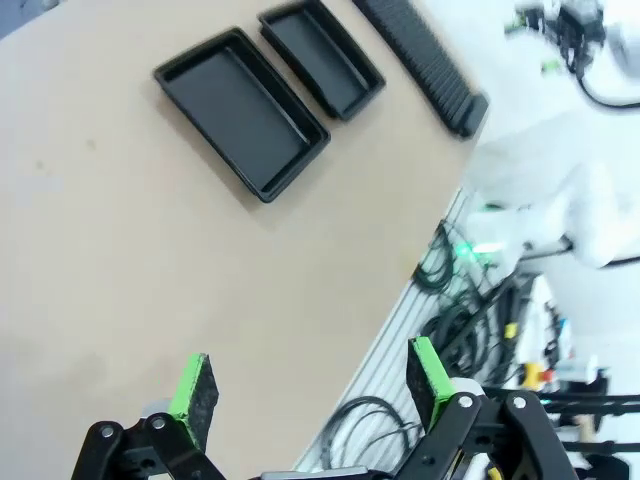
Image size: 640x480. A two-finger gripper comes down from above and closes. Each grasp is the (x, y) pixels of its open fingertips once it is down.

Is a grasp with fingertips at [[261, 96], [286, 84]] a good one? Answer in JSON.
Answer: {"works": true}

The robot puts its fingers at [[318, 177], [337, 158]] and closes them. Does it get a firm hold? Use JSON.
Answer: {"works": false, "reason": "misses"}

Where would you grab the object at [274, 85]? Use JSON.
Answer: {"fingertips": [[174, 51], [199, 77]]}

